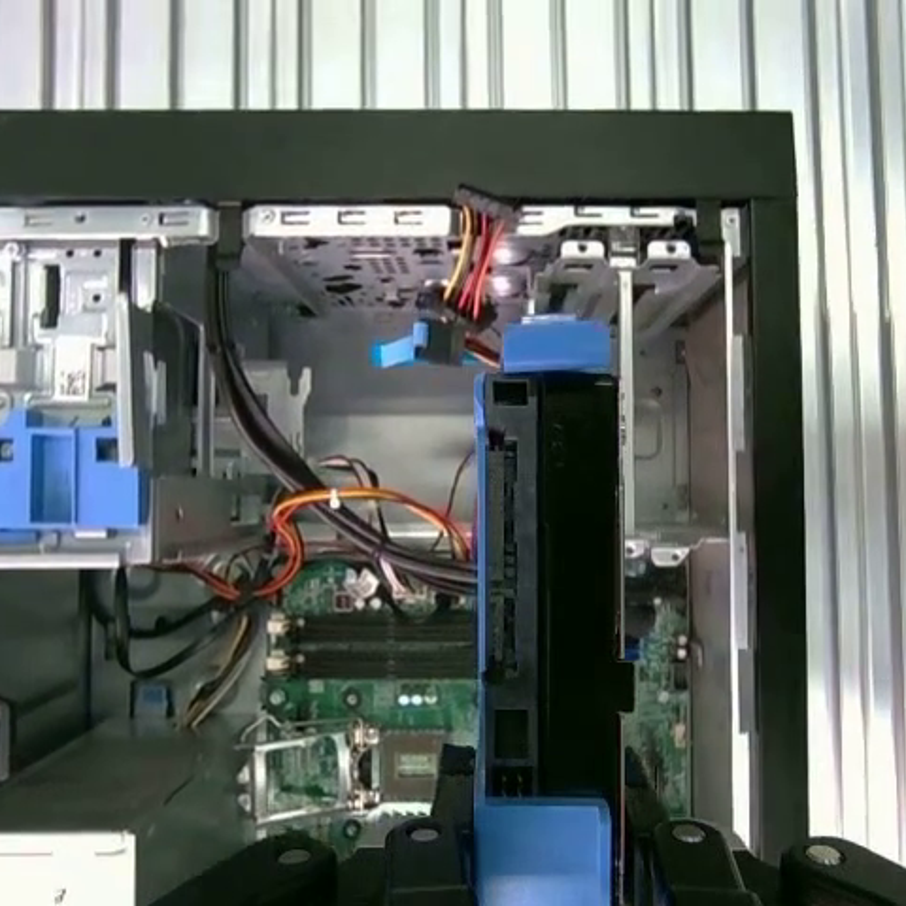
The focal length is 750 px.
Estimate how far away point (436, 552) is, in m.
0.449
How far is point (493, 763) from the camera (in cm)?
12.5
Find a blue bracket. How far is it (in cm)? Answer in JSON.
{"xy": [16, 480], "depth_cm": 28.0}
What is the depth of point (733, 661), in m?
0.285
